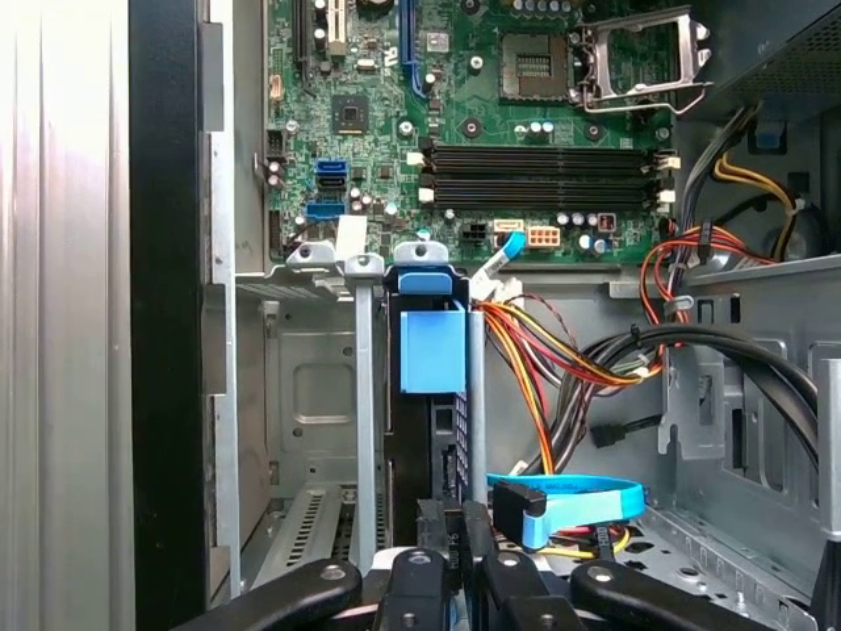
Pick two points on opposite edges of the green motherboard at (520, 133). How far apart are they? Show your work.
Actual size ≈ 24.4 cm
Edge pixels: (267, 133), (669, 133)
Size in pixels = 669 − 267 = 402 px
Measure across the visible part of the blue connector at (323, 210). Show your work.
Actual size ≈ 2.3 cm
Edge pixels: (305, 210), (345, 212)
Size in pixels = √((345 − 305)² + (212 − 210)²) = 40 px
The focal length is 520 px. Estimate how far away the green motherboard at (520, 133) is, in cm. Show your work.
Depth = focal length × actual size ÷ size in pixels = 520 × 24.4 ÷ 402 = 31.6 cm
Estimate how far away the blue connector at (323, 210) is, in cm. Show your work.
Depth = focal length × actual size ÷ size in pixels = 520 × 2.3 ÷ 40 = 29.9 cm
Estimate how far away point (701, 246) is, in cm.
28.1
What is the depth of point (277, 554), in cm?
21.9
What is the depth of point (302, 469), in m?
0.316
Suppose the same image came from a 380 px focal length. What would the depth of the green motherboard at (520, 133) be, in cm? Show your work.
Depth = focal length × actual size ÷ size in pixels = 380 × 24.4 ÷ 402 = 23.1 cm
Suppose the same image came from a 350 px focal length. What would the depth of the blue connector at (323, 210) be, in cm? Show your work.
Depth = focal length × actual size ÷ size in pixels = 350 × 2.3 ÷ 40 = 20.1 cm
